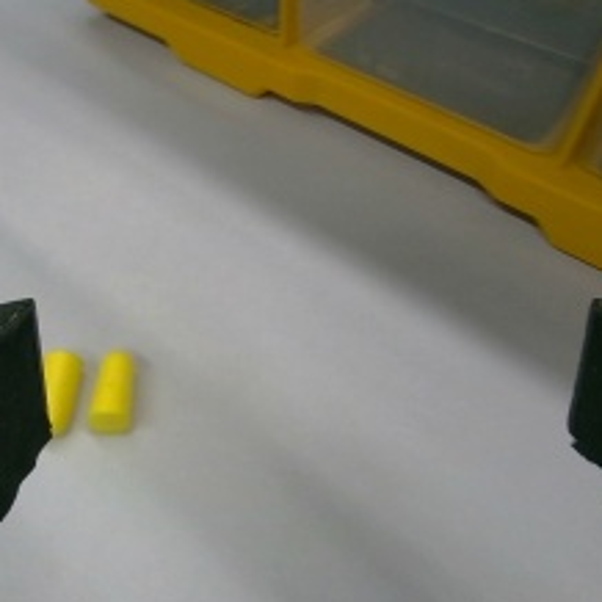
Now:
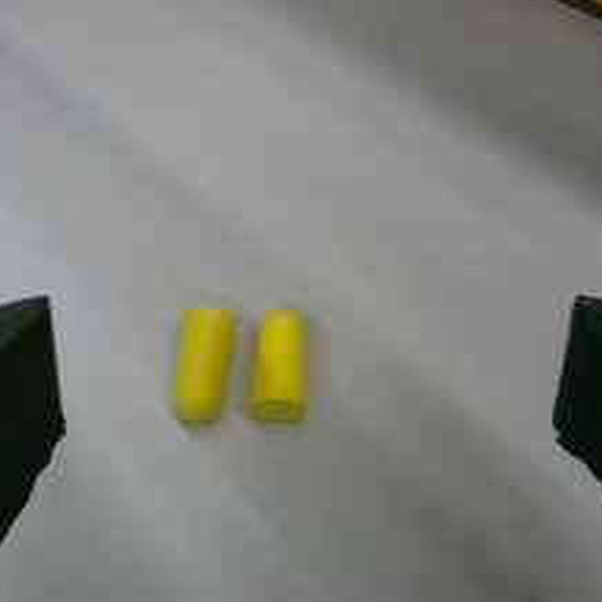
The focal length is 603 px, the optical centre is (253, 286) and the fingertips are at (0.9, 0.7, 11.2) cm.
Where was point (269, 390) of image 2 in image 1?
[102, 407]
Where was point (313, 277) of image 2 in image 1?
[146, 328]
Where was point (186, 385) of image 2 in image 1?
[49, 409]
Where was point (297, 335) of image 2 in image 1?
[128, 368]
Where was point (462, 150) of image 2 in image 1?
[268, 234]
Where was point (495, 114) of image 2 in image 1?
[294, 207]
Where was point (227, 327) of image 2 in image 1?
[75, 365]
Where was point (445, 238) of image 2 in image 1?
[251, 298]
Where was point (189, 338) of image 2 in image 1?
[44, 374]
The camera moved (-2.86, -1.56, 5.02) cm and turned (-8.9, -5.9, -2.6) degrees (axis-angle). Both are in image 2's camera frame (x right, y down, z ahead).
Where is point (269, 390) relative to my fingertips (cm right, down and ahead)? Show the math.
In image 1: (102, 407)
Lens distortion: small
Without the rotation = (102, 407) rotated by (8.9, 5.9, 2.6) degrees = (166, 305)
Shift in x = 166 - 269 = -103 px
Pixels from centre = 166 - 253 = -87 px
Depth = (focal length · move right - pixels from centre · move ahead) / shift = (603 · (-2.86) - (-87) · 5.02) / (-103) = (-1724.58 - (-436.74)) / (-103) = -1287.84 / (-103) = 12.5 cm
Right of the camera = (x - centre x) · depth / focal length = (269 - 253) · 12.5 / 603 = 0.3 cm
Down from the camera = (y - centre y) · depth / focal length = (390 - 286) · 12.5 / 603 = 2.2 cm
Offset = (right, down, depth) - fingertips = (0.3, 2.2, 12.5) - (0.9, 0.7, 11.2) = (-0.6, 1.5, 1.3) cm
Between the fingers? maybe
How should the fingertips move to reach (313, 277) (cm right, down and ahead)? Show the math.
In image 1: (146, 328)
Lens distortion: small
Without the rotation = (146, 328) rotated by (8.9, 5.9, 2.6) degrees = (209, 231)
Shift in x = 209 - 313 = -104 px
Pixels from centre = 209 - 253 = -44 px
Depth = (focal length · move right - pixels from centre · move ahead) / shift = (603 · (-2.86) - (-44) · 5.02) / (-104) = (-1724.58 - (-220.88)) / (-104) = -1503.7 / (-104) = 14.5 cm
Right of the camera = (x - centre x) · depth / focal length = (313 - 253) · 14.5 / 603 = 1.4 cm
Down from the camera = (y - centre y) · depth / focal length = (277 - 286) · 14.5 / 603 = -0.2 cm
Offset = (right, down, depth) - fingertips = (1.4, -0.2, 14.5) - (0.9, 0.7, 11.2) = (0.5, -0.9, 3.3) cm
Between the fingers? no
